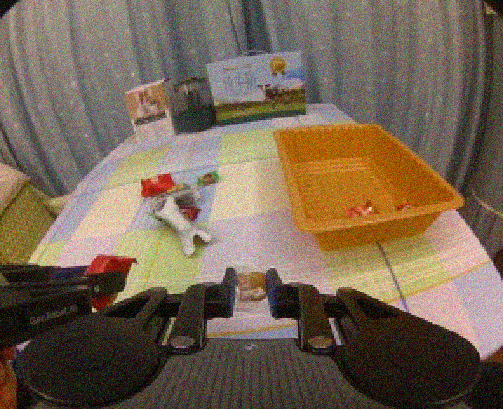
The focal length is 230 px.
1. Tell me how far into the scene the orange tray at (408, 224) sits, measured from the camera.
0.232 metres.
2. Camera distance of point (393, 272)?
0.225 metres.
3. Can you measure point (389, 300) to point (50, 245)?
0.584 metres.
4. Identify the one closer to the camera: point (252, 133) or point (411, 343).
Point (411, 343).
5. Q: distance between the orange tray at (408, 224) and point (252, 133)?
0.460 metres.
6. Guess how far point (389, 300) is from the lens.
0.202 metres.
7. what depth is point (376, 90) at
0.768 metres.
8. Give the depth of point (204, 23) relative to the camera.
0.591 metres.
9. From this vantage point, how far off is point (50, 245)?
0.358 metres.
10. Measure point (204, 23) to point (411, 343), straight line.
0.907 metres.
